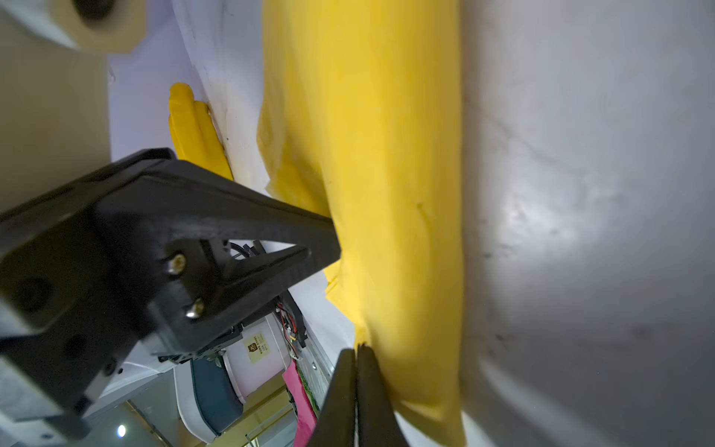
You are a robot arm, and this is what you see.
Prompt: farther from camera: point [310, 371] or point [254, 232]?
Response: Point [310, 371].

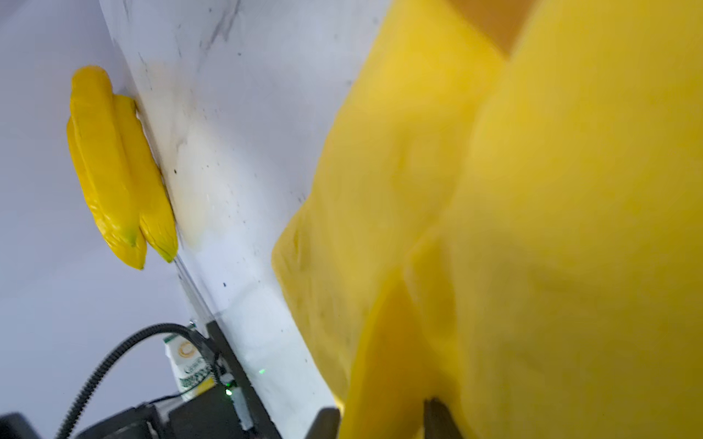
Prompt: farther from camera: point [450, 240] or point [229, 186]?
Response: Point [229, 186].

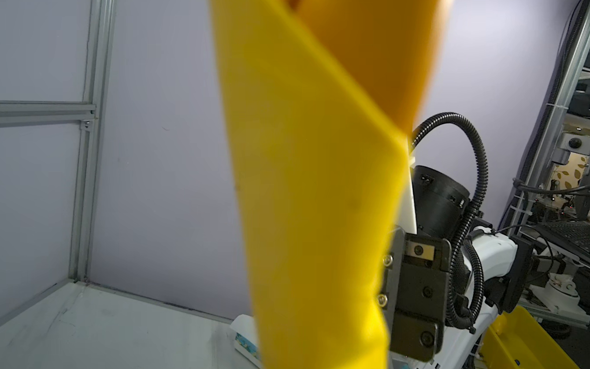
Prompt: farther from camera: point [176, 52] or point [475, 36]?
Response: Point [176, 52].

